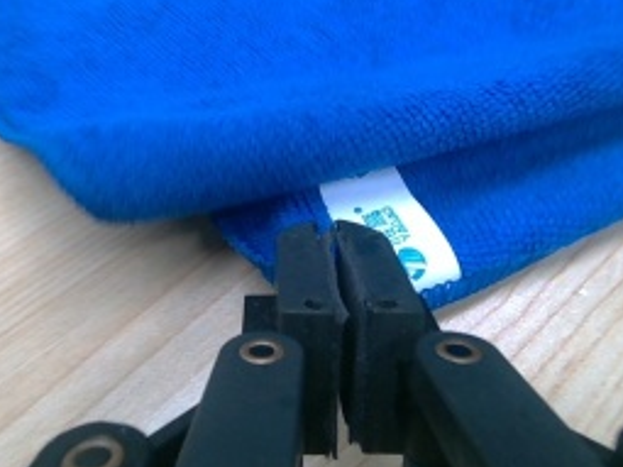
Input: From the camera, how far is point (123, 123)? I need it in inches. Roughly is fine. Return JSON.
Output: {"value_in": 5}
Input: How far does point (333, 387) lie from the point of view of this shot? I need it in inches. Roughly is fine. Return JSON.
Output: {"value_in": 3}
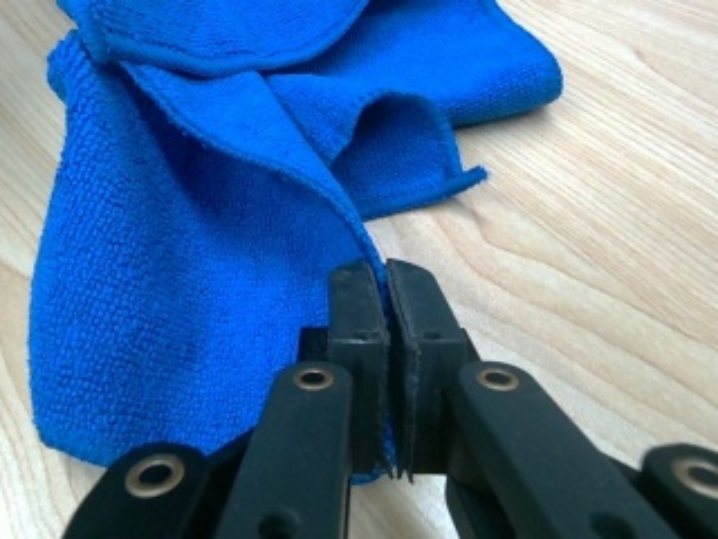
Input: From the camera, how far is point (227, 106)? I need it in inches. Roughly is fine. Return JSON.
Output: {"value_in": 5}
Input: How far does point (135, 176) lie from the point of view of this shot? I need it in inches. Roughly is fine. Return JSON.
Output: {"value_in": 4}
